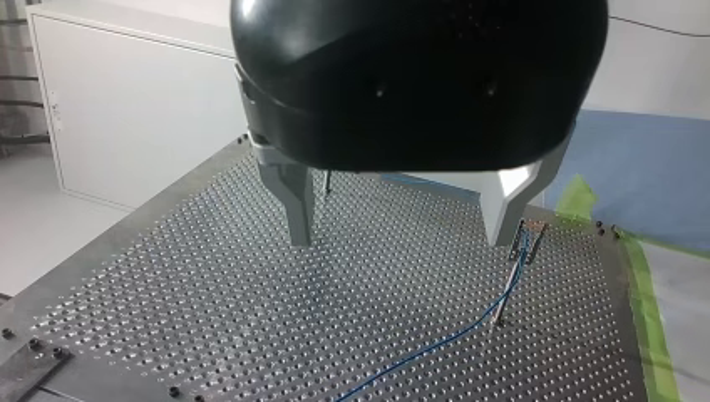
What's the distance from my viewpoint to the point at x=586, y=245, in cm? About 94.0 cm.
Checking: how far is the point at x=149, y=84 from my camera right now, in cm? Approximately 168.2 cm.
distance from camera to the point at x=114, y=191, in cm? The depth is 197.2 cm.
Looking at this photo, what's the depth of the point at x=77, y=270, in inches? 27.1 in from the camera.
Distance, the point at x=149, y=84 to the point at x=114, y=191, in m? Somewhere around 0.514 m.
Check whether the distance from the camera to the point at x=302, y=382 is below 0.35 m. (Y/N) N.
